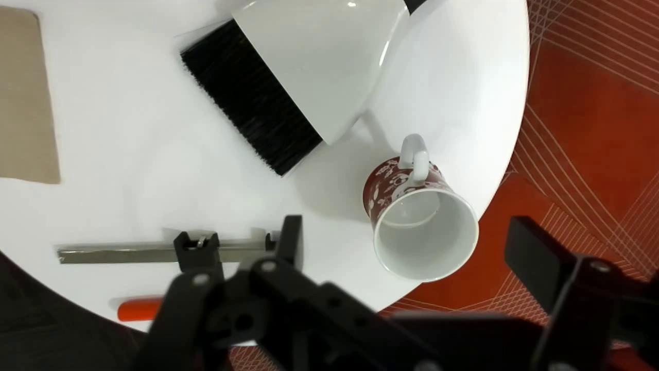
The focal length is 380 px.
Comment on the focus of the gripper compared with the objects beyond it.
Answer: Gripper blurry, objects fairly sharp
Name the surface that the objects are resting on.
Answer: A round white tabletop
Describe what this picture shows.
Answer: A robot gripper is over a white table holding a patterned mug, a white brush with black bristles, a brown sheet and a long thin tool with an orange end nearby.
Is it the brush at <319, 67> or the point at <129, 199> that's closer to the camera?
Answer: the brush
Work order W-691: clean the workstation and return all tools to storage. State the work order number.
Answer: The work order number is W-691.
